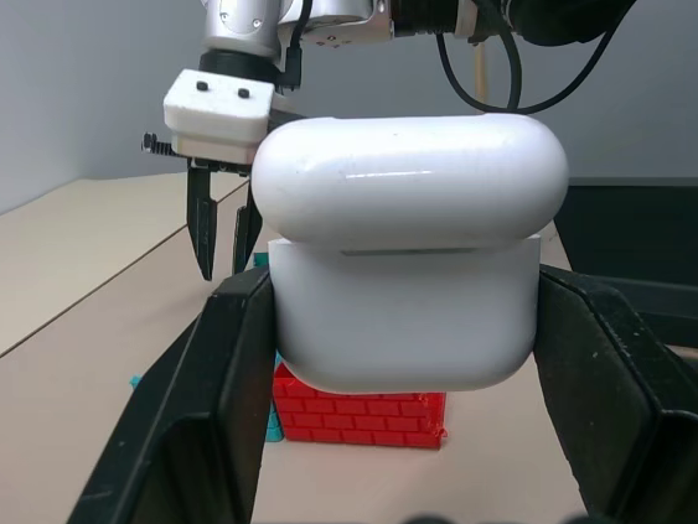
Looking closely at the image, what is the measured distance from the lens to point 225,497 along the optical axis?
66mm

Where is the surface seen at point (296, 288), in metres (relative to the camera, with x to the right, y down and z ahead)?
(-0.009, 0.005, 0.088)

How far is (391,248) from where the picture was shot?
82 millimetres

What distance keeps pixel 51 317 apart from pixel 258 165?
37.8 centimetres

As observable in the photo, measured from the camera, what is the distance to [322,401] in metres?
0.21

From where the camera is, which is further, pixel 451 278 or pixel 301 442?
pixel 301 442

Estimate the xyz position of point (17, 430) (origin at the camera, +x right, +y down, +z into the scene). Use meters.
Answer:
(-0.175, 0.090, 0.257)

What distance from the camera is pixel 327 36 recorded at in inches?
12.21

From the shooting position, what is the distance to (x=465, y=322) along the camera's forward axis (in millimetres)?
87

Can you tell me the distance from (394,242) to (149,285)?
37.2 cm

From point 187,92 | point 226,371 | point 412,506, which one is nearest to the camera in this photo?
point 226,371

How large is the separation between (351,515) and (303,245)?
13.5 centimetres

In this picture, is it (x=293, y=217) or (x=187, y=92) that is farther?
(x=187, y=92)

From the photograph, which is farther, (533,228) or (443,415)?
(443,415)

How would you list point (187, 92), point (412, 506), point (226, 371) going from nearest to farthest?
point (226, 371) → point (412, 506) → point (187, 92)

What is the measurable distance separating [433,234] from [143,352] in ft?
0.92

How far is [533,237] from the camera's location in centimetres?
8.5

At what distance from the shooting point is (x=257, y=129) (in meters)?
0.25

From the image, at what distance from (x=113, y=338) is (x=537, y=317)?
0.31m

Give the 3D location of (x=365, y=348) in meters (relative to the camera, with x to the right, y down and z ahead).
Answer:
(0.003, 0.016, 0.089)

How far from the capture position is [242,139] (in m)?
0.25

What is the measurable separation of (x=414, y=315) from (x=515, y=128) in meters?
0.04

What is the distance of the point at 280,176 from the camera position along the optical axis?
7.6 centimetres
